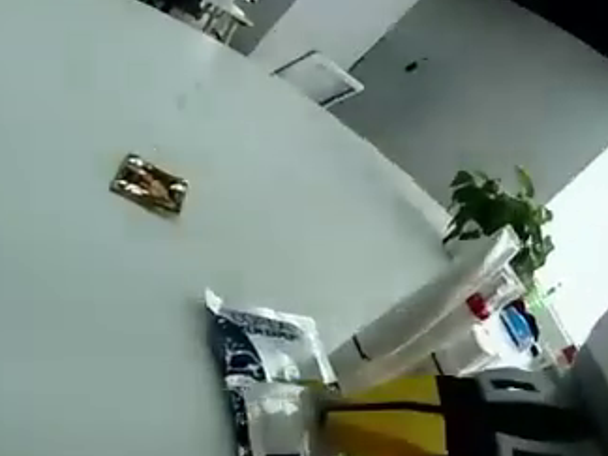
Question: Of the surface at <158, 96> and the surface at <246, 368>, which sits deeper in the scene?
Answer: the surface at <158, 96>

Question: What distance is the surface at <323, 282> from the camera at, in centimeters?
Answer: 42.0 centimeters

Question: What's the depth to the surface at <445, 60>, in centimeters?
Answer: 312.5 centimeters

